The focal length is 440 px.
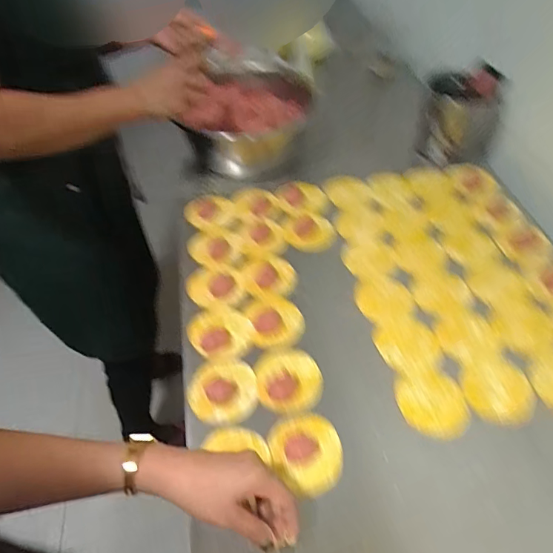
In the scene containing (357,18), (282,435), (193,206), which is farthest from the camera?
(357,18)

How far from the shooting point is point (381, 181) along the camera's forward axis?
814 millimetres

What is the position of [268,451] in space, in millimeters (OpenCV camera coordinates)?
(-9, 201, 510)

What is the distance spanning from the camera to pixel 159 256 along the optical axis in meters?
1.151

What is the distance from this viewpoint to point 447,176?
819 mm

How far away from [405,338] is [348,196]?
289 millimetres

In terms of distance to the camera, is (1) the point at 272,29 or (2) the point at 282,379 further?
(1) the point at 272,29

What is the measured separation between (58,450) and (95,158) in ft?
1.405

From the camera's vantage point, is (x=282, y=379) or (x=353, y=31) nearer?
(x=282, y=379)

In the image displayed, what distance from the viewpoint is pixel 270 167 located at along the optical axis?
847 mm

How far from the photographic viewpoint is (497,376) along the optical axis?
1.846 ft

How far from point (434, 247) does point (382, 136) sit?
0.513 meters

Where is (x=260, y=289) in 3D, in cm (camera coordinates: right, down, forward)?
(-2.3, 1.9, 64.7)

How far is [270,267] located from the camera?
2.172 ft

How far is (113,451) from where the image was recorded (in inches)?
14.69

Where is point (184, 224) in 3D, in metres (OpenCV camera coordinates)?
(-0.216, -0.121, 1.034)

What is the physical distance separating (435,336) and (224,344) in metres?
0.287

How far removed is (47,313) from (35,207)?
276 millimetres

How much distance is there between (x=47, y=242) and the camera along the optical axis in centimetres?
75.6

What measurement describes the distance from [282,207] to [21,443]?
52.2cm

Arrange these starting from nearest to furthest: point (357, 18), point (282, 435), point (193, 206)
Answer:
point (282, 435), point (193, 206), point (357, 18)

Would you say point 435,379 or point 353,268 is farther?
point 353,268

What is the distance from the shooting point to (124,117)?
74.1cm
